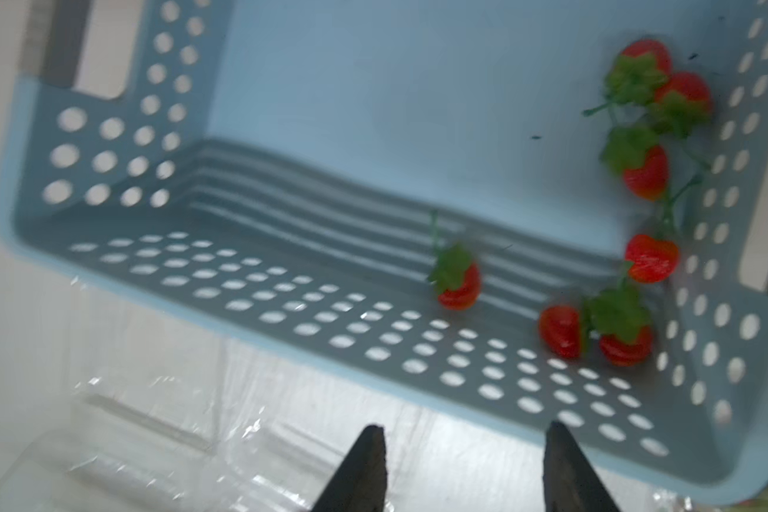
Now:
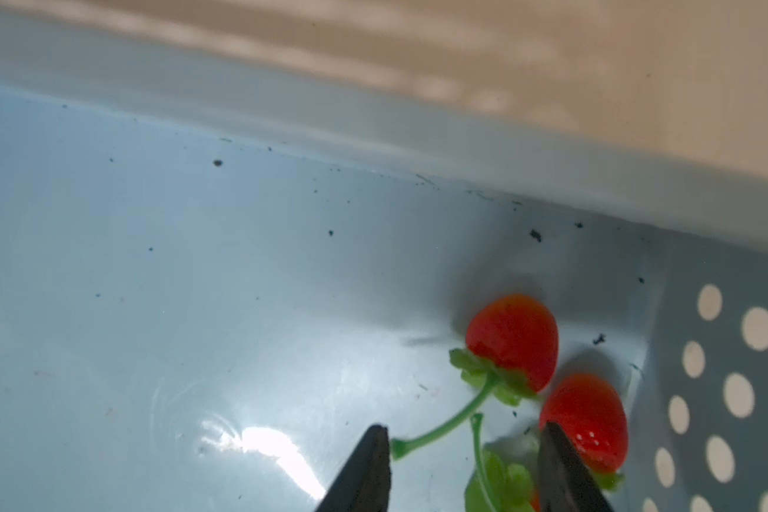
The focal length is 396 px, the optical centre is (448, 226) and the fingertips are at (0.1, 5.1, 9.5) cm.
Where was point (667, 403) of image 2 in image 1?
[740, 59]
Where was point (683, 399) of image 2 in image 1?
[752, 52]
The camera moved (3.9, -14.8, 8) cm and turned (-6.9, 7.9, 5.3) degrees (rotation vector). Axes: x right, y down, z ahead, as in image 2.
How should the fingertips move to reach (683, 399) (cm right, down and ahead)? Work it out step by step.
Match in image 1: (752, 52)
Lens distortion: small, but non-square pixels can throw off triangulation
Estimated depth: about 11.0 cm
Right of the camera: about 6.5 cm
Down from the camera: about 4.5 cm
From the fingertips = (right, down, depth) - fingertips = (6.5, 4.5, 11.0) - (0.1, 5.1, 9.5) = (6.4, -0.6, 1.5) cm
Between the fingers? no
